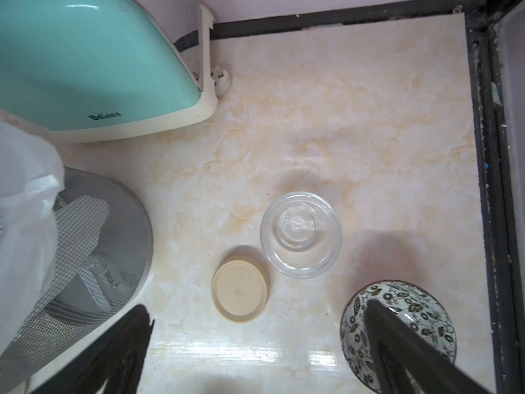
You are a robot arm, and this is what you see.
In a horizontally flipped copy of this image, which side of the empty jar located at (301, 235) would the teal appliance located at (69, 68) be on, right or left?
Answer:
right
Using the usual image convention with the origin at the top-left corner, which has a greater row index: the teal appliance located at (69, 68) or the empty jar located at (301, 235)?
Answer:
the empty jar
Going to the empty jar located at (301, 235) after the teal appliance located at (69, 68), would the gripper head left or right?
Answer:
right
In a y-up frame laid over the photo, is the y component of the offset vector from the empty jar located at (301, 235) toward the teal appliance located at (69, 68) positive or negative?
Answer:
positive
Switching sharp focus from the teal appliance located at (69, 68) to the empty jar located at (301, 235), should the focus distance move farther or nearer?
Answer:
farther
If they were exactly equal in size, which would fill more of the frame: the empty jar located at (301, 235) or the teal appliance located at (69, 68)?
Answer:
the teal appliance
